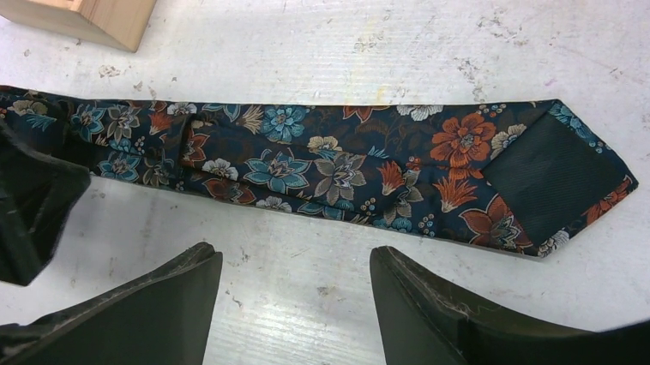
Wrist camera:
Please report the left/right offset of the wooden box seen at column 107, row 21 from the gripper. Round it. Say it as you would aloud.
Left by thirteen centimetres.
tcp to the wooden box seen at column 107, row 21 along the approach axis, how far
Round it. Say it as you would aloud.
Nineteen centimetres.
